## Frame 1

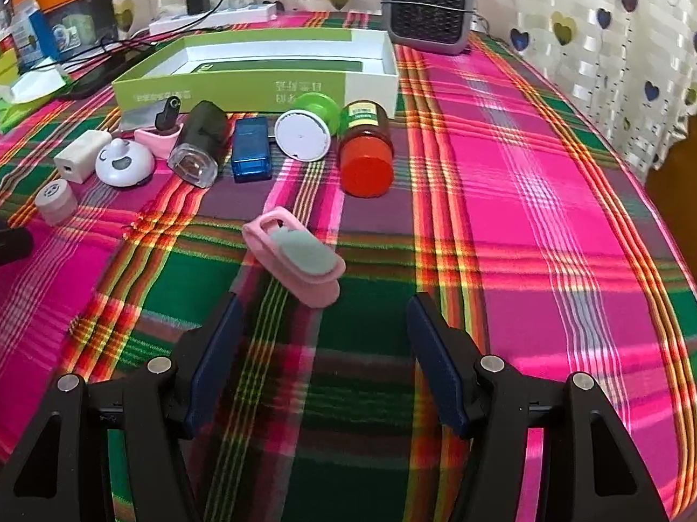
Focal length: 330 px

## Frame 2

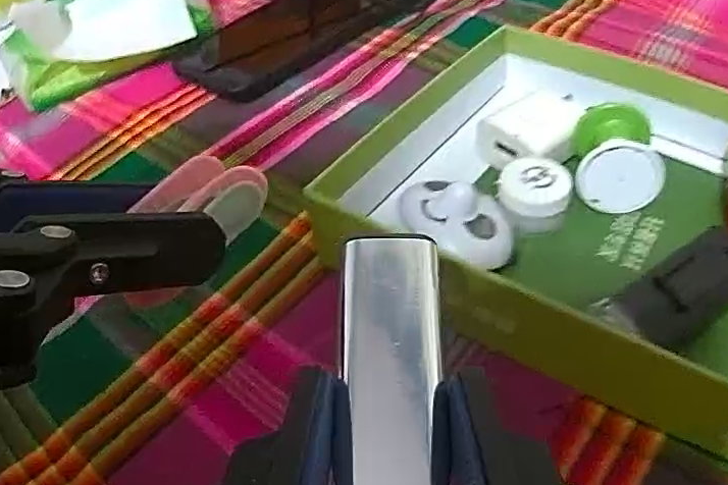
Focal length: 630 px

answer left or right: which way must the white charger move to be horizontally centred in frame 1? Right.
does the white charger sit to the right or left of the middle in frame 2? Right.
